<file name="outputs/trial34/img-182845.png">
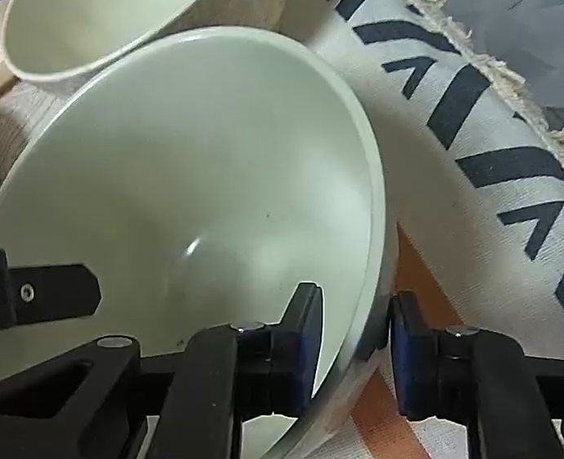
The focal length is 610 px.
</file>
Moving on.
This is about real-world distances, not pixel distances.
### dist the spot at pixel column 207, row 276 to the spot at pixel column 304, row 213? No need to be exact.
45 mm

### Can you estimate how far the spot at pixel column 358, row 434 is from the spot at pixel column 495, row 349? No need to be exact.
116 mm

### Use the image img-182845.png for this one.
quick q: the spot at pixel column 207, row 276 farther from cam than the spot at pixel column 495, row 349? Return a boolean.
true

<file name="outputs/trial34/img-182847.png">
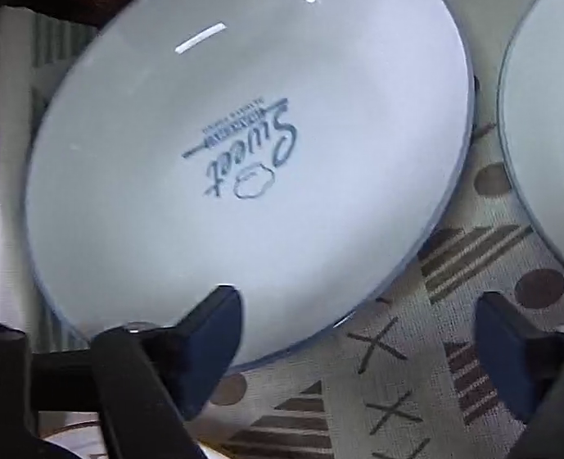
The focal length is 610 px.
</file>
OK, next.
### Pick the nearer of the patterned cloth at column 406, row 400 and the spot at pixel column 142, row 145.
the patterned cloth at column 406, row 400

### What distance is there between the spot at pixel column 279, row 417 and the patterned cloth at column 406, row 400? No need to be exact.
46 mm

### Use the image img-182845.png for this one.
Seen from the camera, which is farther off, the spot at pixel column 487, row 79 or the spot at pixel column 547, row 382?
the spot at pixel column 487, row 79

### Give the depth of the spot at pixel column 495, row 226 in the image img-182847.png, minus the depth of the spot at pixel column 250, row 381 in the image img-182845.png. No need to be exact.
108 mm

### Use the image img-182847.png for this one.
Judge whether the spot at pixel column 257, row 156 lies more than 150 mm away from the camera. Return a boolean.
true

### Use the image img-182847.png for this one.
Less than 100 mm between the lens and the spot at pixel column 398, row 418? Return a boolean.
false

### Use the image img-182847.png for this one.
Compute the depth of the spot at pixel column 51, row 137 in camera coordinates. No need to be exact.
272 mm

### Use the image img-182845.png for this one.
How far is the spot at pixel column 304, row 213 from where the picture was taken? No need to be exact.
196 mm

